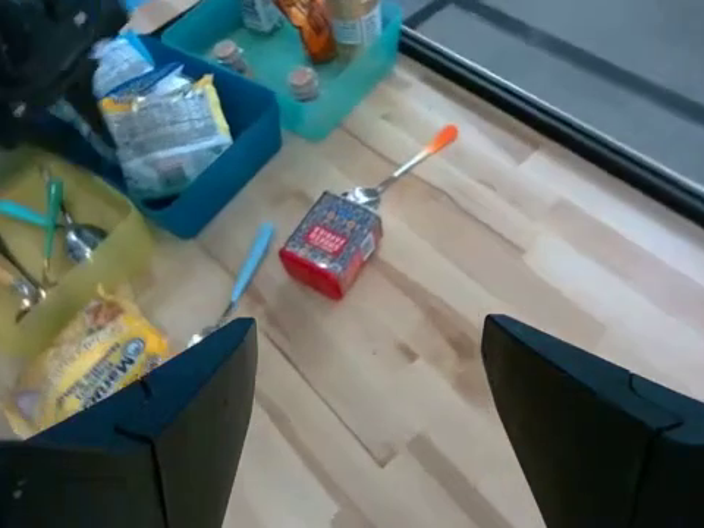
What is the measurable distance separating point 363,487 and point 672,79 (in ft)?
6.011

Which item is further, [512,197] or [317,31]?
[317,31]

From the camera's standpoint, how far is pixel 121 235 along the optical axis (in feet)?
1.499

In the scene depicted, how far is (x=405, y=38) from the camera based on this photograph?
60.2 cm

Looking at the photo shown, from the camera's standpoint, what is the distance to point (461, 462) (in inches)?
14.82

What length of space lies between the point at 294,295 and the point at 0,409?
0.300m

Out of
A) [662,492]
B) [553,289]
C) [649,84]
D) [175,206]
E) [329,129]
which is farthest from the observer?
[649,84]

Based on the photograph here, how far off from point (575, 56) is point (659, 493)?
2000mm

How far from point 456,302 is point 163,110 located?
34.9cm

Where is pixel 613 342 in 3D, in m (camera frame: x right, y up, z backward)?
(0.219, -0.066, -0.407)

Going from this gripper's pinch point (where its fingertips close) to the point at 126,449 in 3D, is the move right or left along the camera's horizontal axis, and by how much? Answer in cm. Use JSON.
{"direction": "left", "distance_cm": 3.2}

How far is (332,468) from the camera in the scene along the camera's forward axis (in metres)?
0.385

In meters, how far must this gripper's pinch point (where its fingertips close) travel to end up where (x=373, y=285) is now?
0.350

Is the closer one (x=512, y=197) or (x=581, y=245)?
(x=581, y=245)

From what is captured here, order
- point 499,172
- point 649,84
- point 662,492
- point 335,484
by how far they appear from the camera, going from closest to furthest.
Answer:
1. point 662,492
2. point 335,484
3. point 499,172
4. point 649,84

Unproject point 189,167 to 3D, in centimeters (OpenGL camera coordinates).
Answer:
(-17.0, 10.1, -49.5)

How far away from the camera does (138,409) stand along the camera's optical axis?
6.4 cm

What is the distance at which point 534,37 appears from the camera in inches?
71.39

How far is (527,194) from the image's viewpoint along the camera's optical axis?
48.7cm

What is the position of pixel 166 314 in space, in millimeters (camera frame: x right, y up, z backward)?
(-185, -50, -470)

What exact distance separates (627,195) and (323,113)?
1.061 feet

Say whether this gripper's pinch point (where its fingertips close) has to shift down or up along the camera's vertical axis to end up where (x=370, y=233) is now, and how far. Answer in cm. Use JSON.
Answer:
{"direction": "up", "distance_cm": 4.5}

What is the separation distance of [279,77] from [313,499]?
19.54 inches

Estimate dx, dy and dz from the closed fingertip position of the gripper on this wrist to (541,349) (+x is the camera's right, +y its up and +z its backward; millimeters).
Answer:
(29, 1, 18)

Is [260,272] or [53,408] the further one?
[260,272]

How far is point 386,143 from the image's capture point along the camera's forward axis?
54.3 centimetres

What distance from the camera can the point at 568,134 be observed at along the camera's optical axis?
49.7cm
